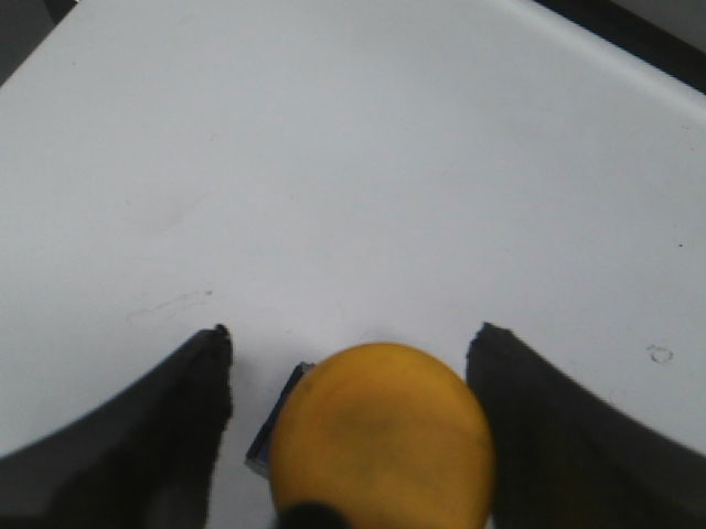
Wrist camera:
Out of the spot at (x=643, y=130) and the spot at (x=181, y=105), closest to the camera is the spot at (x=181, y=105).
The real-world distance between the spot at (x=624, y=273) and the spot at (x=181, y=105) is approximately 16.7 cm.
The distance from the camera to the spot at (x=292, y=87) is 19.5 cm.
